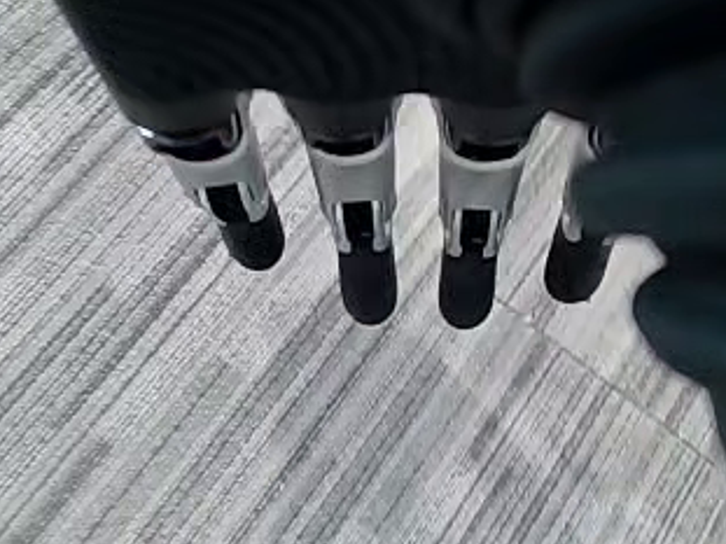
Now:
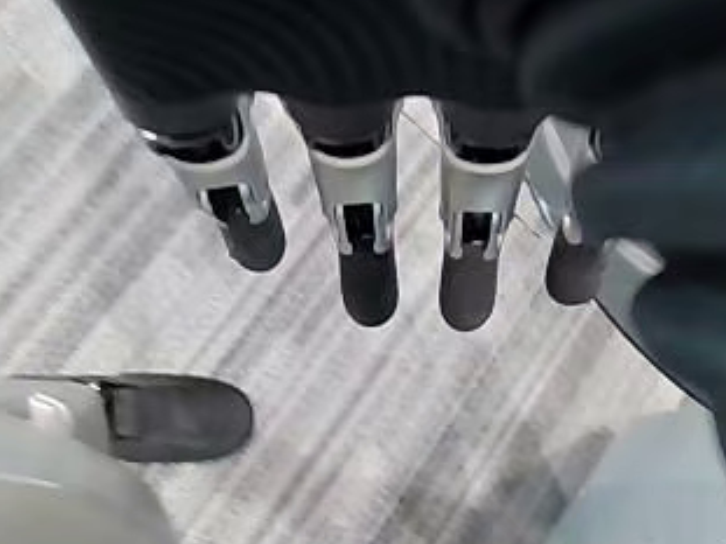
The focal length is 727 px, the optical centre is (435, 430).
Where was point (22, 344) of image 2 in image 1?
out of view
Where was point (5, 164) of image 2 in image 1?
[203, 448]
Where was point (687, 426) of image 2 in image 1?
out of view
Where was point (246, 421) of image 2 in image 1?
out of view
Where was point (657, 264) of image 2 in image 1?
on the gripper
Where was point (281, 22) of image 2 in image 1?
on the gripper
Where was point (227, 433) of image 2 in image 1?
out of view
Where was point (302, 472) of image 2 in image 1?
out of view
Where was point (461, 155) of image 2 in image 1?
on the gripper
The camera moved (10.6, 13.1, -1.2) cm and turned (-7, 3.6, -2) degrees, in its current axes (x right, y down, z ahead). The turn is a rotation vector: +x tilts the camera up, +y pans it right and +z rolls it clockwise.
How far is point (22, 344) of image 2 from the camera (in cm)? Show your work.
In image 1: out of view, so can't triangulate
Estimated depth ~ 50.8 cm
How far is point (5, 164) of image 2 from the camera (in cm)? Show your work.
In image 1: (203, 448)
Lens distortion: small
With the camera's turn undone = (203, 448) rotated by (7, -3.6, 2) degrees = (151, 349)
Shift in y = 349 - 164 = 185 px
Pixels from centre = 349 - 430 = -81 px
Depth = (focal length * move down - pixels from centre * move ahead) / shift = (727 * 13.1 - (-81) * (-1.2)) / 185 = (9523.7 - 97.2) / 185 = 9426.5 / 185 = 51.0 cm
